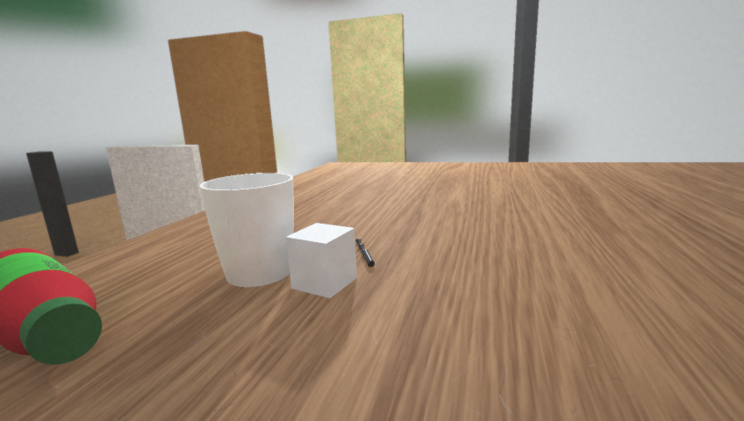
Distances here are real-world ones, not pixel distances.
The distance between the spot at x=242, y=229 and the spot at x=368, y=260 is 4 inches.
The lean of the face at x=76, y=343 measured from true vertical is 0 degrees.
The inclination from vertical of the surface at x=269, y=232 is 6 degrees.
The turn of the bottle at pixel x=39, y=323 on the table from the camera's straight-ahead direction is 51 degrees.
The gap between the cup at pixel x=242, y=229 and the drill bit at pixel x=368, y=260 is 2 inches.
